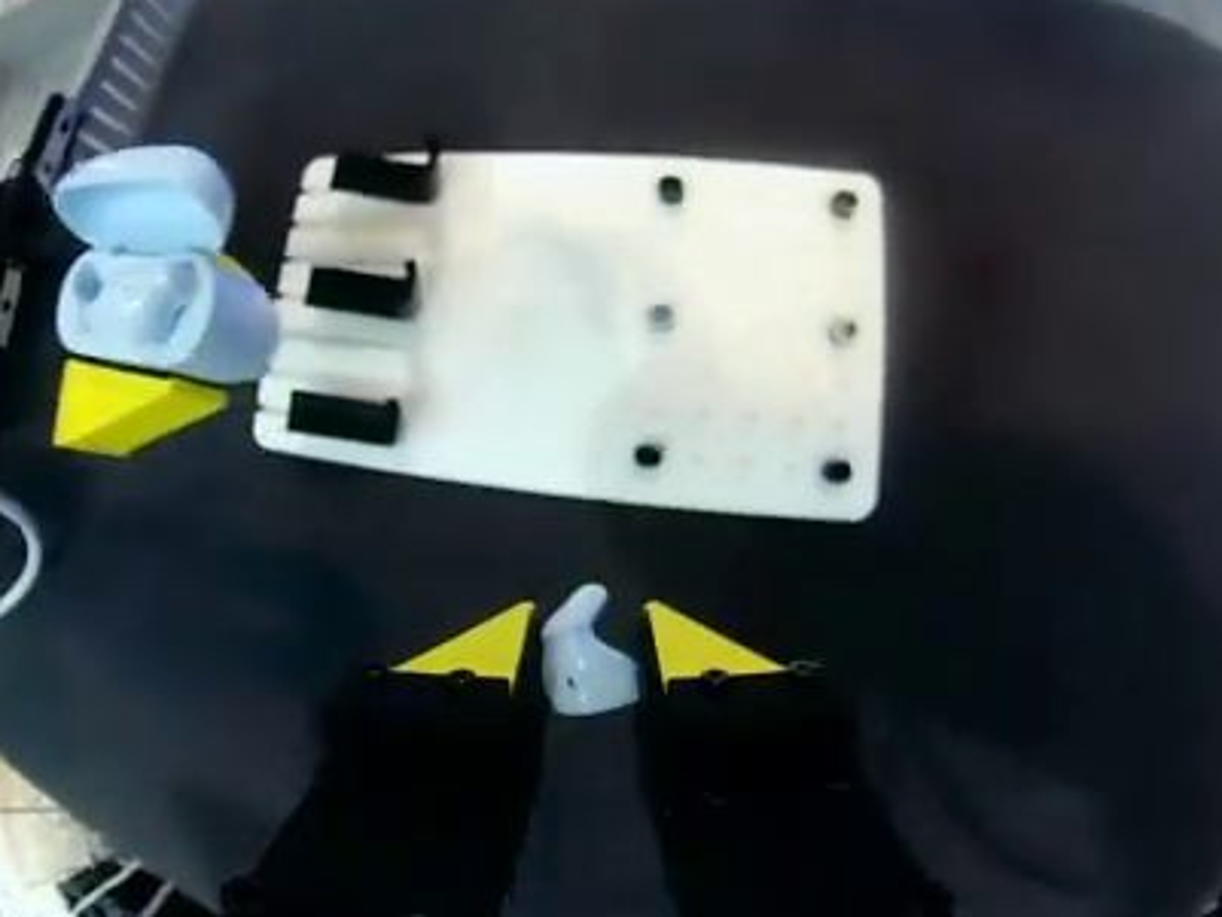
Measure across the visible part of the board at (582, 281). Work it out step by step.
Real size ≈ 15.7 cm
Endpoints: (565, 495), (593, 158)
Apparent size = √((593 − 565)² + (495 − 158)²) = 338 px
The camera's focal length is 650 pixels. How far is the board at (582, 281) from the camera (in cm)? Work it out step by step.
Distance = focal length × real size / apparent size = 650 × 15.7 / 338 = 30.2 cm
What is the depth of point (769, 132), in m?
0.29
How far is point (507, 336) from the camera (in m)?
0.29
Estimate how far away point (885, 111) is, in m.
0.29
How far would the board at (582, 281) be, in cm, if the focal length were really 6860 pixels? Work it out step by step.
Distance = focal length × real size / apparent size = 6860 × 15.7 / 338 = 318.6 cm
